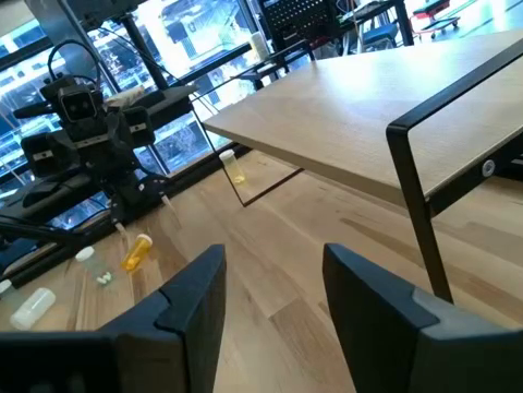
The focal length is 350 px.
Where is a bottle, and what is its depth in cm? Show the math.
Position in the image: (142, 247)
Opposite edges: (127, 271), (147, 236)
Apparent span = √((147 − 127)² + (271 − 236)²) = 40 px
Actual span ≈ 6.4 cm
Depth = focal length × actual span / apparent span = 350 × 6.4 / 40 = 56.0 cm
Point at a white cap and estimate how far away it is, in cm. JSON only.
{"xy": [85, 252], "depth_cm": 52.0}
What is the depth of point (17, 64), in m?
3.054
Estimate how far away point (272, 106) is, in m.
0.390
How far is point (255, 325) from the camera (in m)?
0.333
